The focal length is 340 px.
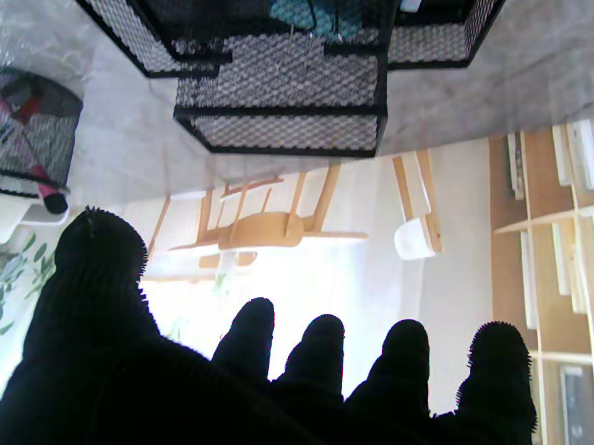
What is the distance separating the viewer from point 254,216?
0.53 meters

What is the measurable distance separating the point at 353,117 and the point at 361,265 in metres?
0.26

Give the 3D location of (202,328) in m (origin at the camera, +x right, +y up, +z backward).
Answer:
(-0.137, -0.155, -0.493)

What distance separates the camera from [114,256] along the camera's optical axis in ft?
0.25

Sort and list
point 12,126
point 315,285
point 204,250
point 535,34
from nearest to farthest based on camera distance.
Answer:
point 535,34 → point 12,126 → point 315,285 → point 204,250

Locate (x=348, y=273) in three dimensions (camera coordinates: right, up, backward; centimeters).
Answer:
(6.0, -6.0, -39.5)

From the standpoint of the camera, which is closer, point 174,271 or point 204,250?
point 204,250

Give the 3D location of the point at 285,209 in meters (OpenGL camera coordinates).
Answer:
(-0.016, 0.018, -0.494)

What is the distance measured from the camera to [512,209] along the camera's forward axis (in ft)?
1.07

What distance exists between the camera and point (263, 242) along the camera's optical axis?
0.49m

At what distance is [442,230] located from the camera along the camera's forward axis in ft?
1.17

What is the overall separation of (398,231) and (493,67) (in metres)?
0.18

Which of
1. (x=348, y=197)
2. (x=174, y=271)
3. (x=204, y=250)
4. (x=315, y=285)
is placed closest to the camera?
(x=315, y=285)

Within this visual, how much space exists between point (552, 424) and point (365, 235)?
0.23 metres

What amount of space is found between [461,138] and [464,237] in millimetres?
113

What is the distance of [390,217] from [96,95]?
335 mm

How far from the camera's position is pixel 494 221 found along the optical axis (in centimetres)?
33.0

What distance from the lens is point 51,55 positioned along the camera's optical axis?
27.9cm

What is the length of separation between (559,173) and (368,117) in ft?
0.88

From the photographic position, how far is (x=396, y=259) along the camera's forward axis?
0.37 metres

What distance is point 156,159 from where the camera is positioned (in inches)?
19.73

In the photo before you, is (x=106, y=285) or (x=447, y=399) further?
(x=447, y=399)

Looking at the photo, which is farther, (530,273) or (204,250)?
(204,250)
